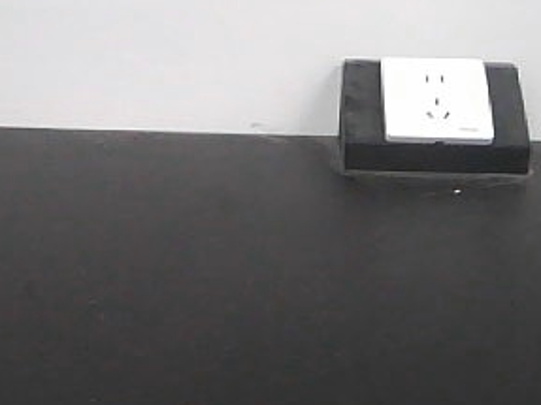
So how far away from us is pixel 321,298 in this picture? 54.1 cm
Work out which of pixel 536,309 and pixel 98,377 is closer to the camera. pixel 98,377
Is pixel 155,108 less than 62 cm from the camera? no
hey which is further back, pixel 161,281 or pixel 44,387 pixel 161,281
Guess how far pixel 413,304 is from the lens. 53.7 cm
